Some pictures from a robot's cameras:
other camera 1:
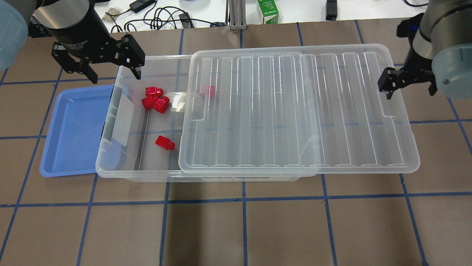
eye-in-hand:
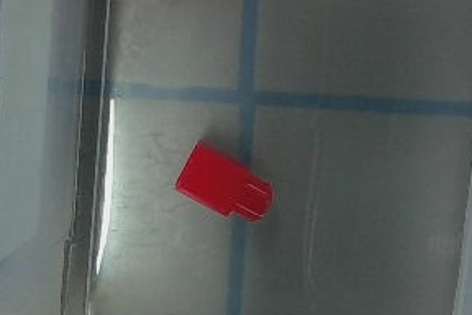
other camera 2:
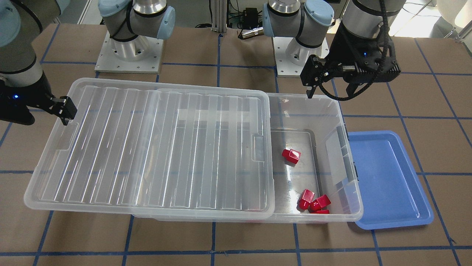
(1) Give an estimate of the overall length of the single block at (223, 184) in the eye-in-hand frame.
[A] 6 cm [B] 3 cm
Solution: [A] 6 cm
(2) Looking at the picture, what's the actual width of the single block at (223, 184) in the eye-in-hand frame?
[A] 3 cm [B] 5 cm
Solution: [A] 3 cm
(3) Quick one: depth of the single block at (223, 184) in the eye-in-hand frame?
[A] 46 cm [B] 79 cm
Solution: [A] 46 cm
